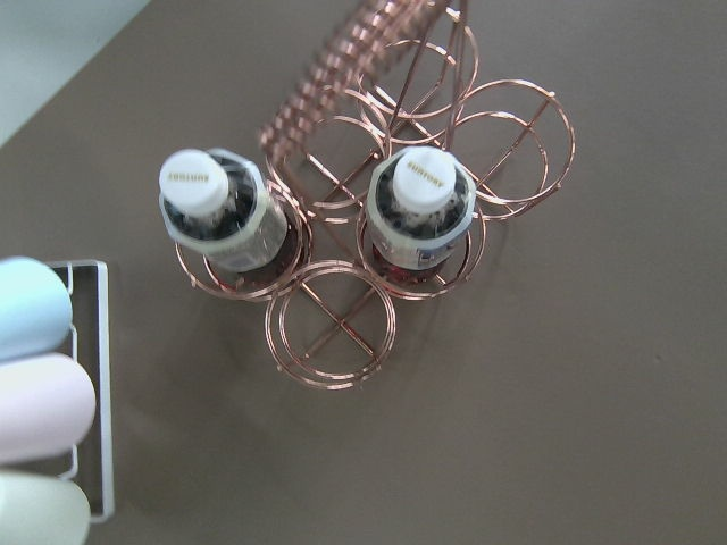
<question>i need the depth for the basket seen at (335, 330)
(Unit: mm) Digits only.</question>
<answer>486</answer>
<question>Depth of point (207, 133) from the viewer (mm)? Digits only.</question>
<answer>510</answer>
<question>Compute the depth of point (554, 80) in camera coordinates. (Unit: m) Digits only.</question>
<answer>0.492</answer>
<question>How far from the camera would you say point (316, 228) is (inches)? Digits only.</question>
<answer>19.5</answer>
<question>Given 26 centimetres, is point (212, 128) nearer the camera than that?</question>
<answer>nope</answer>
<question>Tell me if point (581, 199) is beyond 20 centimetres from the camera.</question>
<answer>yep</answer>
